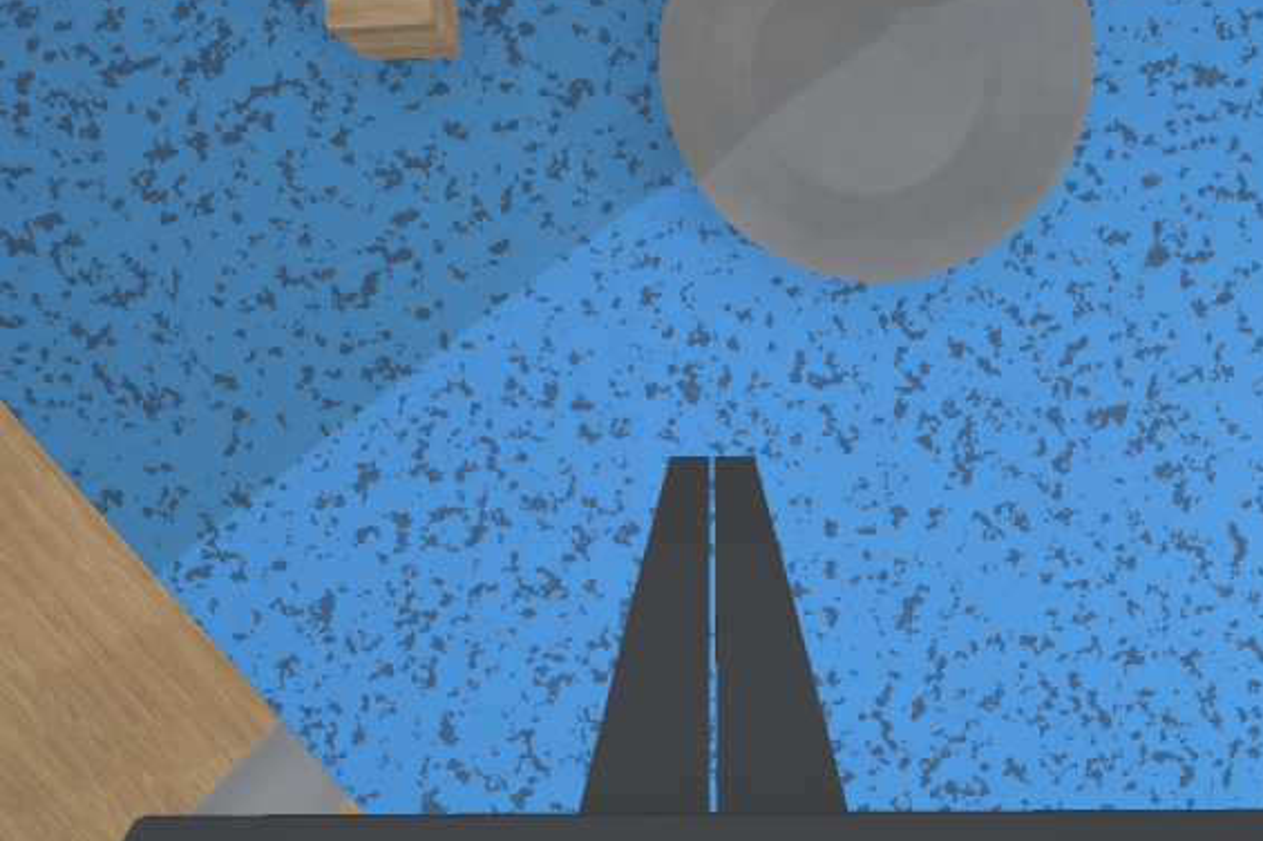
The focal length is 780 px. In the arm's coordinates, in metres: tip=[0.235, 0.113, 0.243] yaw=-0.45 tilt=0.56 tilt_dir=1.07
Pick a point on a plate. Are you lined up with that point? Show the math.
Plate: at (877, 57)
Going straight down, the gripper lands at: (692, 361)
Error right in the picture ≈ 0.079 m
Error up in the picture ≈ 0.130 m
Picture right, in the arm's axes = (cos(yaw), sin(yaw)) = (cos(-0.45), sin(-0.45)) = (0.900, -0.435)
Picture up, in the arm's axes = (-sin(yaw), cos(yaw)) = (0.435, 0.900)
Move = error right · picture right + error up · picture up = 0.079 · (0.900, -0.435) + 0.130 · (0.435, 0.900) = (0.128, 0.083) m
New position = tip + move = (0.235, 0.113) + (0.128, 0.083) = (0.363, 0.196) m
Length of the move = √(0.128² + 0.083²) = 0.153 m
Lined up (within 0.02 m)? 0.153 ≥ 0.02, so no
